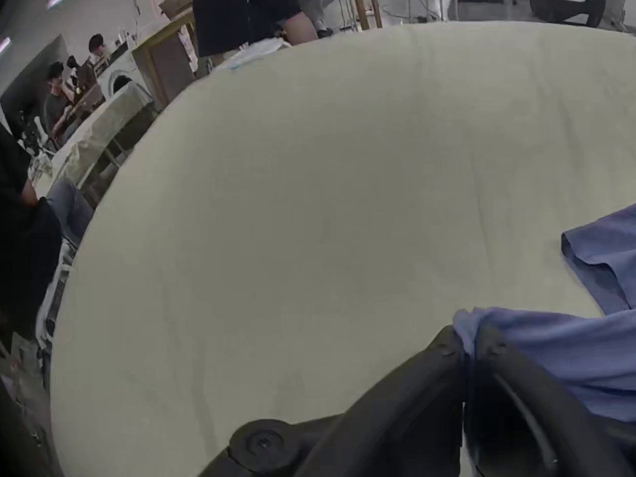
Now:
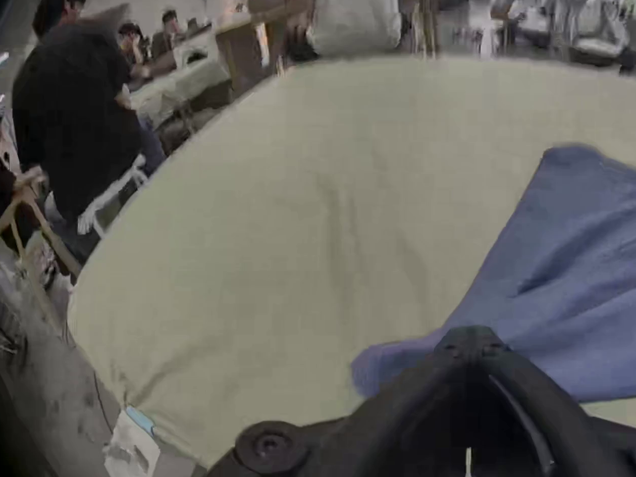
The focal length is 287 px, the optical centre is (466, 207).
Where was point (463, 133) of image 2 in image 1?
[349, 211]
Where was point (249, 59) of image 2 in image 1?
[175, 68]
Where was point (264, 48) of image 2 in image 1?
[190, 51]
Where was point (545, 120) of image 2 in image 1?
[502, 148]
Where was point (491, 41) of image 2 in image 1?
out of view
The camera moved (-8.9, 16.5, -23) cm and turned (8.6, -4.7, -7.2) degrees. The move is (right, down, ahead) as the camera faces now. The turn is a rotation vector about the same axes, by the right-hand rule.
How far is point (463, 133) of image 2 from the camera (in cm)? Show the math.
Same point in image 1: (349, 211)
Lens distortion: small
Without the rotation = (349, 211) rotated by (-8.6, 4.7, 7.2) degrees = (372, 241)
Shift in y = 241 - 133 = 108 px
Pixels from centre = 241 - 207 = 34 px
Depth = (focal length × move down - pixels from centre × move ahead) / shift = (287 × 16.5 - 34 × (-23)) / 108 = (4735.5 - (-782)) / 108 = 5517.5 / 108 = 51.1 cm
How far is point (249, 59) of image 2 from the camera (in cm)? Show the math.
Same point in image 1: (175, 68)
Lens distortion: too large to triangulate
Depth ≈ 181.3 cm
